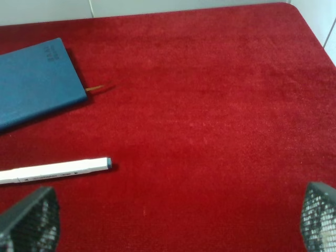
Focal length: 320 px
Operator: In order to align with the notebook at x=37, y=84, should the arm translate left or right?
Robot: I'd say left.
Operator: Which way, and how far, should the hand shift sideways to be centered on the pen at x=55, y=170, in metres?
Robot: Should be 0.145 m to the left.
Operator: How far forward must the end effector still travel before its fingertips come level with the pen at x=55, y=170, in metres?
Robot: 0.255 m in the pointing direction.
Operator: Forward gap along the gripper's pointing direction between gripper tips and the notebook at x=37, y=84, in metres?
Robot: 0.392 m from the fingertips.
